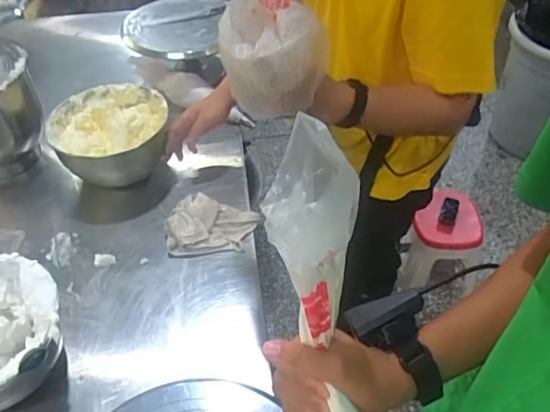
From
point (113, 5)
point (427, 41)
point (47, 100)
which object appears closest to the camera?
point (427, 41)

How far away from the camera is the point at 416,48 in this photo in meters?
0.703

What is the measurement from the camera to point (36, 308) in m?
0.632

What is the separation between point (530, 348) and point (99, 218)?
2.475ft

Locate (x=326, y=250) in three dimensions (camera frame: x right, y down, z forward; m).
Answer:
(0.036, 0.031, 0.345)

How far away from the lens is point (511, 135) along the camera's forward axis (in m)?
2.070

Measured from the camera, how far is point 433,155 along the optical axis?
90.1 cm

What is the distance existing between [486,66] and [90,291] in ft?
2.226

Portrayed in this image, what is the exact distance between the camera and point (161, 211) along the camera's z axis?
2.957 ft

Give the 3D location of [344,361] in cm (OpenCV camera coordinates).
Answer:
(5.5, 12.4, 39.3)

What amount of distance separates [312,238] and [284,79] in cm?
28.8

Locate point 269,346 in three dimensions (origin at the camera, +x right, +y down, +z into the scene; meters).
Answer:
(-0.004, 0.114, 0.404)

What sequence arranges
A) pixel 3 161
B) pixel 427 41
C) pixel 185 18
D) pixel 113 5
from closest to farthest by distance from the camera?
pixel 427 41 < pixel 3 161 < pixel 185 18 < pixel 113 5

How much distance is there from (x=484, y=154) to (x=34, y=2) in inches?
73.80

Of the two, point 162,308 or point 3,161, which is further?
point 3,161

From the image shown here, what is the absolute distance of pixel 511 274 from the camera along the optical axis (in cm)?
45.6

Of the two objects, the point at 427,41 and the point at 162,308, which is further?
the point at 162,308

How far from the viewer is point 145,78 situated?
3.796 feet

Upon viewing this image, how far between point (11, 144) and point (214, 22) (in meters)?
0.515

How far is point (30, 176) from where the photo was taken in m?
0.979

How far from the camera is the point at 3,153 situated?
3.017 ft

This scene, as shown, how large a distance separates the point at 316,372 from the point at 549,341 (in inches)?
6.74

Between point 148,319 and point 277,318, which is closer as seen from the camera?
point 148,319
